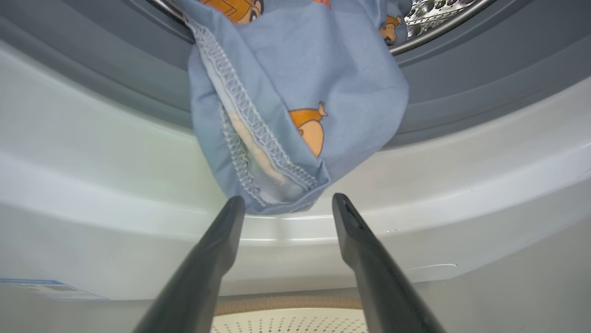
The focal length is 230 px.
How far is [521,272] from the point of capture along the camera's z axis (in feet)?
1.278

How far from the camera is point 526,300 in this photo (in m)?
0.356

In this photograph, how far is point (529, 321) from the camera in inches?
13.18

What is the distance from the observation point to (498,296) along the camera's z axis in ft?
1.175

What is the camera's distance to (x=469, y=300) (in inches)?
13.76

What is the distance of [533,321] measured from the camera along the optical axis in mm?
335
